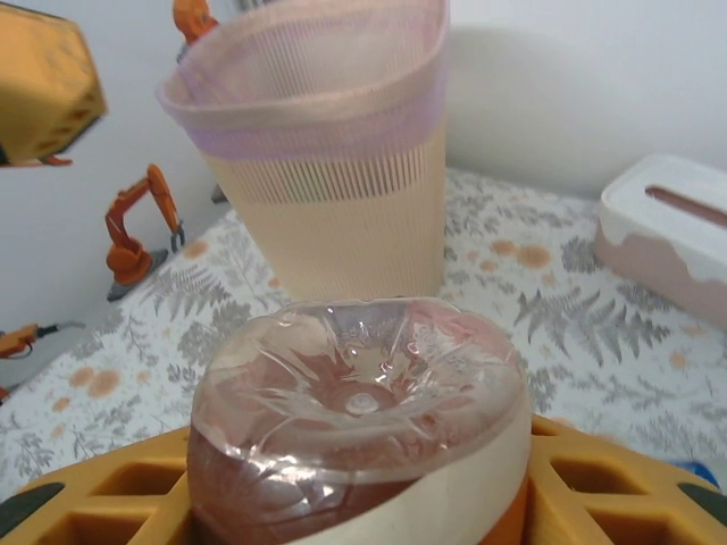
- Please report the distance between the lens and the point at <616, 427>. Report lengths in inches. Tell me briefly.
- Around 16.3 in.
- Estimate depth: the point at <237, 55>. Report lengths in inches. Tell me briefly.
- About 19.5 in from the camera.
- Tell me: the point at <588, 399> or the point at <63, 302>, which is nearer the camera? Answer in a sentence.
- The nearer one is the point at <588, 399>.
